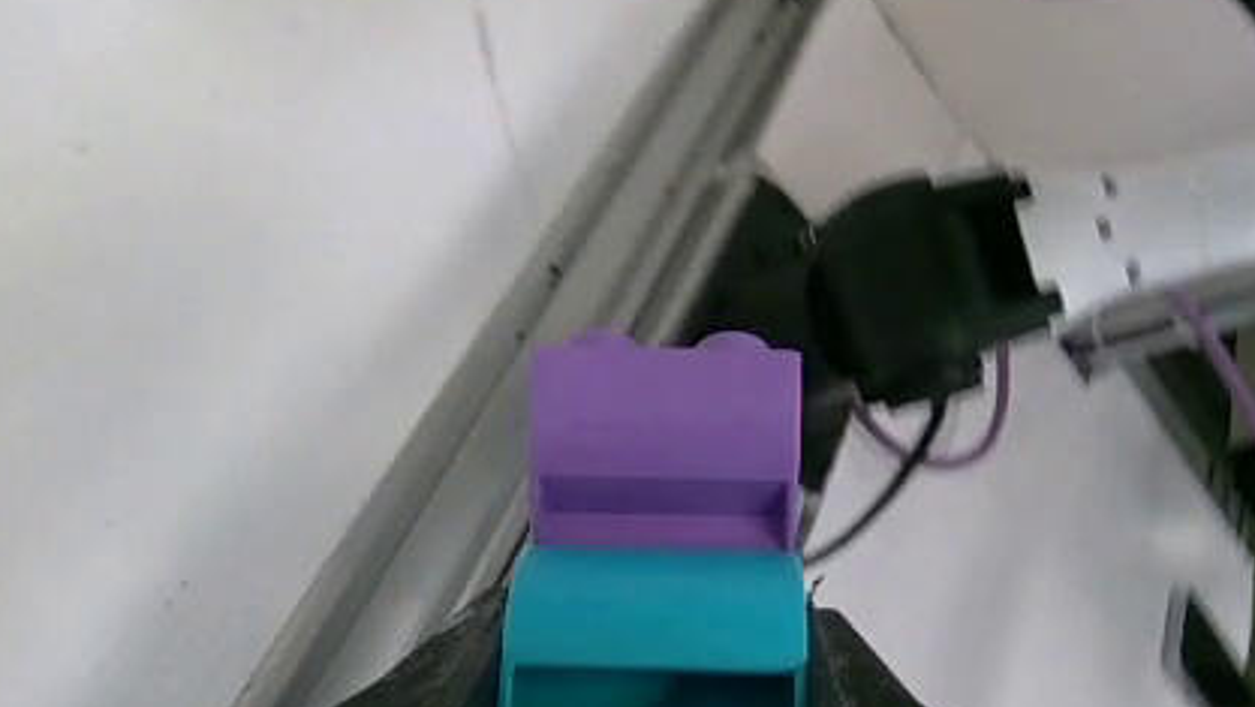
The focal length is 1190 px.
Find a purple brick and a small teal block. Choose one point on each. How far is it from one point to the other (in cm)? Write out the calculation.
Purple brick: at (663, 446), depth ~ 13.4 cm
Small teal block: at (651, 666), depth ~ 12.0 cm
Gap in the image plane ~ 2.3 cm
Depth gap = 13.4 - 12.0 = 1.4 cm
Total distance = sqrt(gap in the image plane**2 + depth gap**2) = sqrt(2.3**2 + 1.4**2) = 2.7 cm
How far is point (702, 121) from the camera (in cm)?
60.6
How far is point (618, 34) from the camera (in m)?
0.55
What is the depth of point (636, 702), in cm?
12.4
